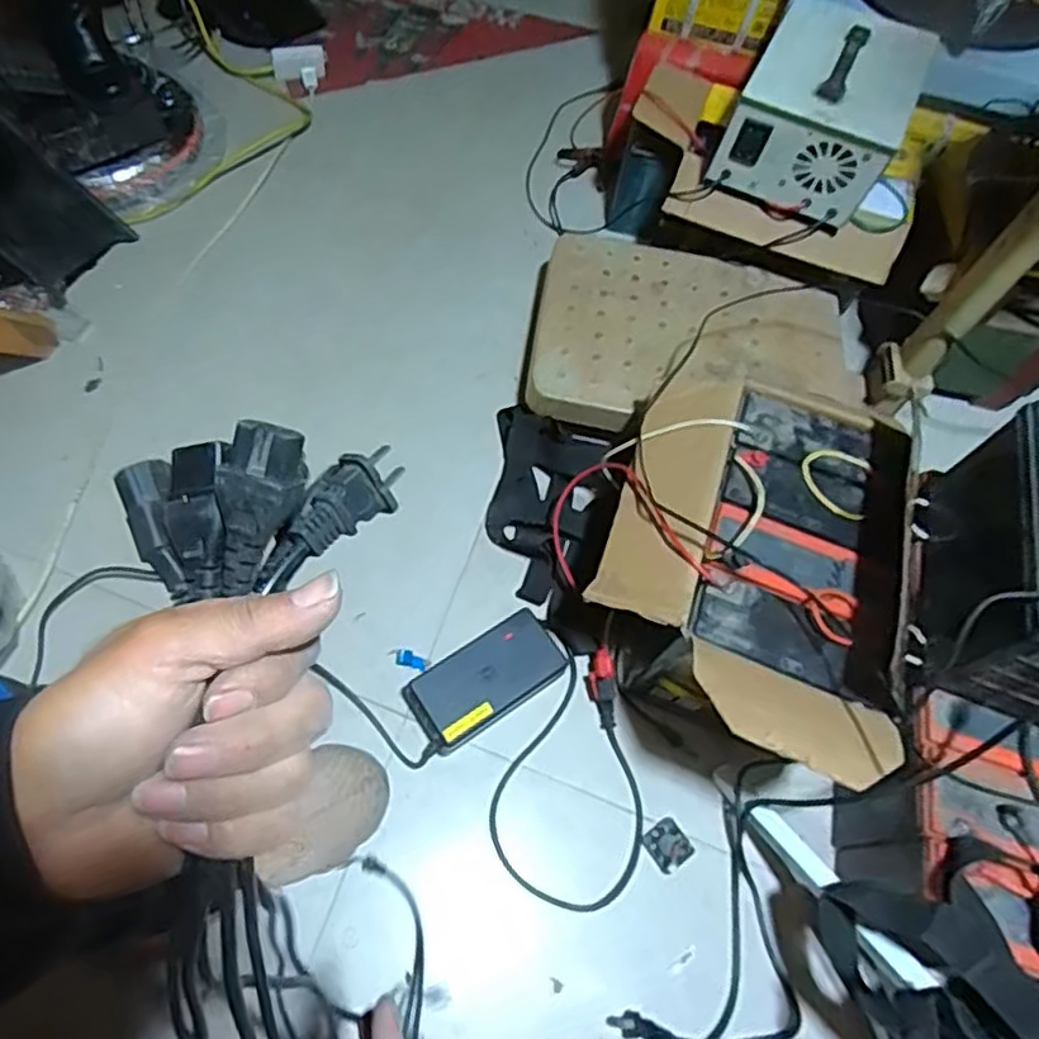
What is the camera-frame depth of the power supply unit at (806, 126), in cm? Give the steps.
Edge pixels: (861, 11), (783, 212)
Real span parallel to the image plane ≈ 28.9 cm
Apparent span = √((861 - 783)² + (212 - 11)²) = 216 px
Focal length ≈ 740 px
Distance = focal length × real span / apparent span = 740 × 28.9 / 216 = 99.0 cm
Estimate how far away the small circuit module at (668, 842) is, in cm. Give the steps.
Edge pixels: (651, 825), (682, 865)
Real span parallel to the image plane ≈ 5.2 cm
Apparent span = √((682 - 651)² + (865 - 825)²) = 51 px
Distance = focal length × real span / apparent span = 740 × 5.2 / 51 = 75.5 cm
